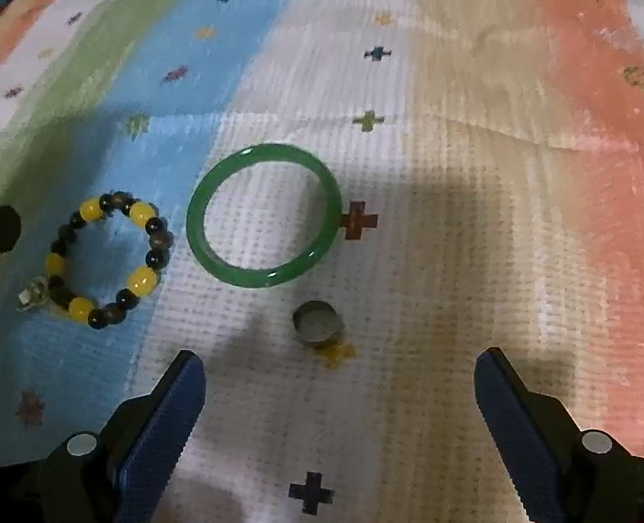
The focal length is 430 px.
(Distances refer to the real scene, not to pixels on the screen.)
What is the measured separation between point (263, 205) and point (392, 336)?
8.5 cm

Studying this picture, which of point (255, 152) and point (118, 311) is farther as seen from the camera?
point (255, 152)

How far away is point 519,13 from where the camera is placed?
10.32 inches

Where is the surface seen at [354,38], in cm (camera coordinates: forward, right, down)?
(25.5, 2.0, -14.6)

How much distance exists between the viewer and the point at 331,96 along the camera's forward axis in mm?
228

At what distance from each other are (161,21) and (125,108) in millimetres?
117

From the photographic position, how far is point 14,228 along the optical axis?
139mm

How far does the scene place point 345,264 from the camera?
0.179 m

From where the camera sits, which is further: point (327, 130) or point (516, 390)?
point (327, 130)

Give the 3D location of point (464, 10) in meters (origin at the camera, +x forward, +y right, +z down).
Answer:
(0.268, 0.104, -0.188)

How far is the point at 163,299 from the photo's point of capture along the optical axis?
0.600 feet

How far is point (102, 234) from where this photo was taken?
20.7 centimetres

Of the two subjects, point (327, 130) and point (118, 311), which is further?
point (327, 130)

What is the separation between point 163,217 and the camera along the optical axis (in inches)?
8.05

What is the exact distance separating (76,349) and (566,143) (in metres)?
0.268

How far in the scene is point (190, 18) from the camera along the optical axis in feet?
0.999
